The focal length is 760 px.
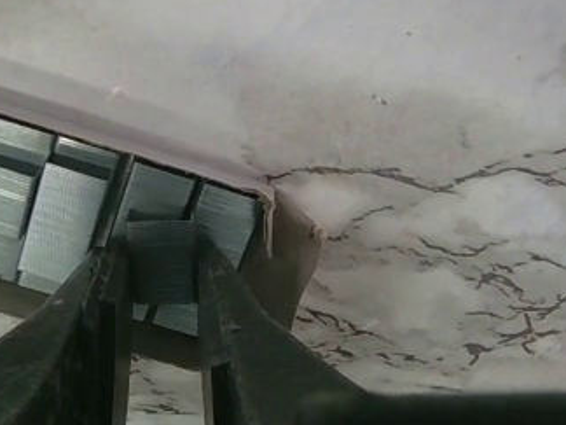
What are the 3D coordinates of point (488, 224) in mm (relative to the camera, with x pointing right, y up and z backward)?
(41, -2, -161)

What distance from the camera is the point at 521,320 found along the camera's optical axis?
0.173 metres

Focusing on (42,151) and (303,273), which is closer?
(42,151)

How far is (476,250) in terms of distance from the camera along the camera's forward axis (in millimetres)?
164

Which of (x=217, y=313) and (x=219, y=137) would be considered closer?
(x=217, y=313)

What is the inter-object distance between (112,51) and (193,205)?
33 mm

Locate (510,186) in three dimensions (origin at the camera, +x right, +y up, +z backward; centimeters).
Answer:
(4.5, 0.5, -15.7)

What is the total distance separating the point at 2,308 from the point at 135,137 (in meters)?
0.046

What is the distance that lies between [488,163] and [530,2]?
0.032 m

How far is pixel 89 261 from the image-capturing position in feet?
0.432

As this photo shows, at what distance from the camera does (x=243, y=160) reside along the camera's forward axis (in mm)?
149

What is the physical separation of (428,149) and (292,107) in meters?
0.028

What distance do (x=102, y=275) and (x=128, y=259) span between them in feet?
0.059

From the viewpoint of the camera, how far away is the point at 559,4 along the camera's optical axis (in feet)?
0.463

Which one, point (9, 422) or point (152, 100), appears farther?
point (152, 100)

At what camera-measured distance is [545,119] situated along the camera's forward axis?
0.151 m

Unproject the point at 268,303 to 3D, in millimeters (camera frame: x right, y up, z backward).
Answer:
(-4, -19, -159)

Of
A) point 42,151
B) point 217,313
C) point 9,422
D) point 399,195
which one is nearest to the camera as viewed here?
point 9,422

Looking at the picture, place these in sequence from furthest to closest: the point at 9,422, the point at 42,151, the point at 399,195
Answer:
1. the point at 399,195
2. the point at 42,151
3. the point at 9,422

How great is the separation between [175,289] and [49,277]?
0.083 feet

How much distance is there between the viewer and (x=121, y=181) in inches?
5.54

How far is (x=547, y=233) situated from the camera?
0.163 m

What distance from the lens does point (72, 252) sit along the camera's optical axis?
14.6 cm
